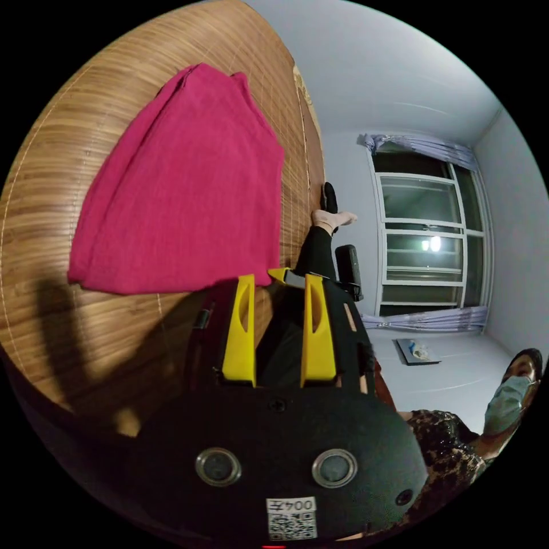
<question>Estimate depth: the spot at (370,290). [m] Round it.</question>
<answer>about 2.30 m</answer>
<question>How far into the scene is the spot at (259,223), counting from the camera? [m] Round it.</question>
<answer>about 0.29 m</answer>
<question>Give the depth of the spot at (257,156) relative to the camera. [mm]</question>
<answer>about 256 mm</answer>
